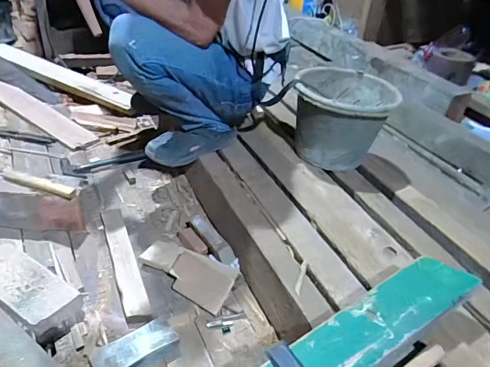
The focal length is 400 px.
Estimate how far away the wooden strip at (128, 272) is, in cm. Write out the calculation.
Edge pixels: (109, 208), (140, 321)
Actual size: about 28.4 cm
Apparent size = sqrt((140 - 109)^2 + (321 - 208)^2) = 117 px
Distance from the camera = focal length * actual size / apparent size = 400 * 28.4 / 117 = 97.1 cm
